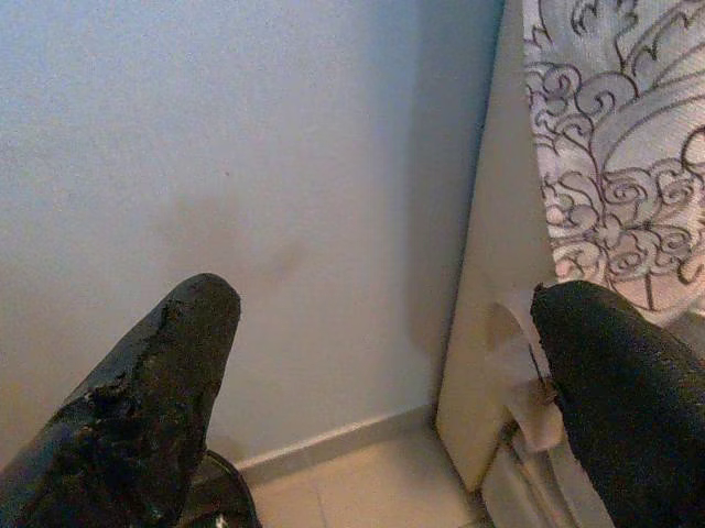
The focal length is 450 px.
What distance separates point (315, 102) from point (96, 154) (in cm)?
16.4

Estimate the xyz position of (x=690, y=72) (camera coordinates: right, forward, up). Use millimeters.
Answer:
(167, 218, 93)

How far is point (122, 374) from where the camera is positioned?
0.07 m

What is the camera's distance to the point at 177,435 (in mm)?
68

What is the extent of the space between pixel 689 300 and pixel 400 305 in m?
0.32

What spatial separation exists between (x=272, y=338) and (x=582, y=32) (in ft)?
1.39

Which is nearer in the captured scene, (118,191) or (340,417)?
(118,191)

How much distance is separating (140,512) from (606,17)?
261 millimetres

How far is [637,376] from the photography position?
0.07 meters

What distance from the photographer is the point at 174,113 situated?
0.32 meters

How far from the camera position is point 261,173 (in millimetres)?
374

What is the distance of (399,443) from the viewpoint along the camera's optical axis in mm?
815

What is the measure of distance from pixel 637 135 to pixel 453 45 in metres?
0.16

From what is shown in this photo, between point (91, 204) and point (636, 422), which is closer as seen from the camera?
point (636, 422)

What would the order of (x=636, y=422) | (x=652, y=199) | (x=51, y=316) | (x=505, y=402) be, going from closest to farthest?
(x=636, y=422) < (x=652, y=199) < (x=51, y=316) < (x=505, y=402)

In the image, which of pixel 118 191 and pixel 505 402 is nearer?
pixel 118 191

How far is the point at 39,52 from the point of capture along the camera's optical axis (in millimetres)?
269

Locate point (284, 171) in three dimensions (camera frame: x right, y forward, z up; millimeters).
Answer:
(-56, 380, 76)

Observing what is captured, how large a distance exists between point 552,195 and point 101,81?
29.4cm

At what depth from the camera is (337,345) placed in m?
0.58

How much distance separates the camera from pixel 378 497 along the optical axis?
771 mm

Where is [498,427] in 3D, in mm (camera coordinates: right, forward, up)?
(184, 553, -207)

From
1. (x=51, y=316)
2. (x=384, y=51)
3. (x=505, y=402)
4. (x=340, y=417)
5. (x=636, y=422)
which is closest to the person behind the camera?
(x=636, y=422)
